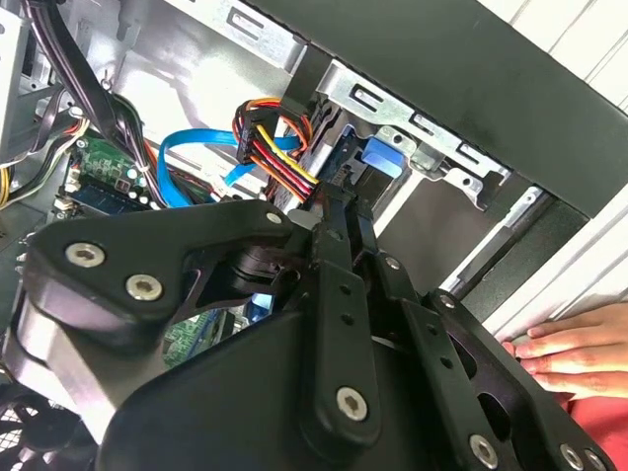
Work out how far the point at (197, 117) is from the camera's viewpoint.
roughly 31.1 cm
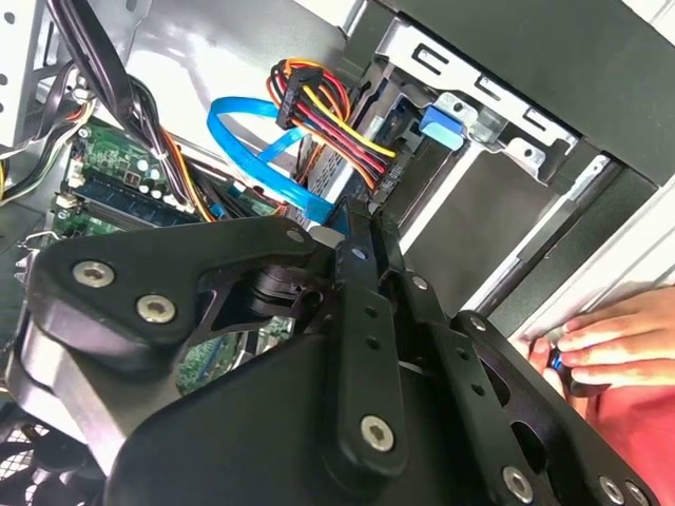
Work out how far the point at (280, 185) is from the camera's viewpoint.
roughly 16.0 cm
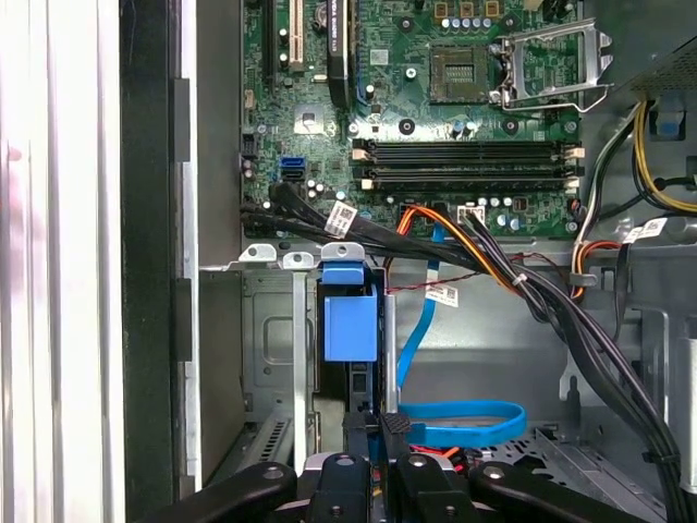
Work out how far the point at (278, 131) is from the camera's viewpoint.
roughly 31.6 cm
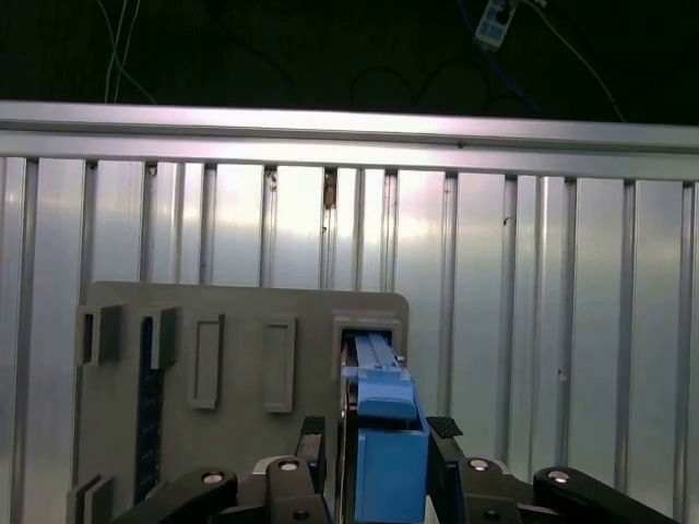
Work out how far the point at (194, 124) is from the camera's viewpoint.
roughly 28.5 cm
